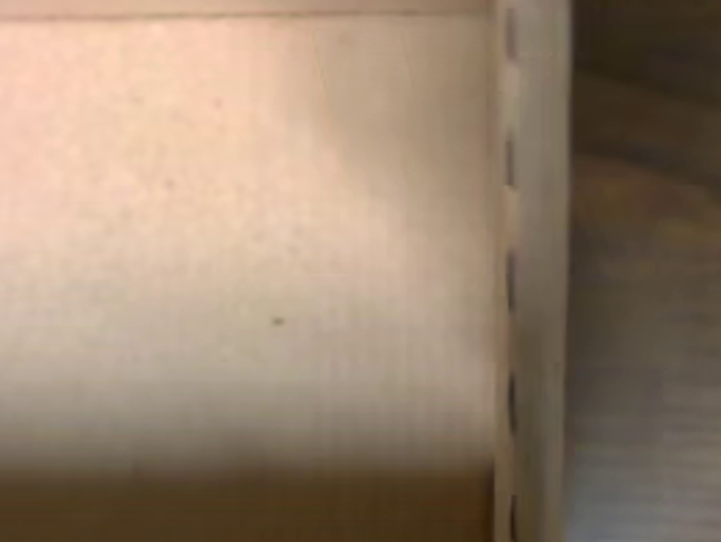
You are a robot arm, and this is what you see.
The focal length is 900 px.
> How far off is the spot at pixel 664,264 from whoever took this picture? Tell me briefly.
0.168 metres from the camera.
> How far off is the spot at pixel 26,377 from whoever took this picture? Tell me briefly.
0.185 metres from the camera.
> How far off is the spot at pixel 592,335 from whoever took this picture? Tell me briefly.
0.170 metres from the camera.
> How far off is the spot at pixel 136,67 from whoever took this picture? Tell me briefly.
0.180 metres from the camera.
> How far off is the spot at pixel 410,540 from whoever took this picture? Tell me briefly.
0.174 metres from the camera.
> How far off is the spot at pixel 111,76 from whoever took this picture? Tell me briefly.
0.181 metres from the camera.
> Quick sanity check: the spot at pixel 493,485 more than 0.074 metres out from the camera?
yes
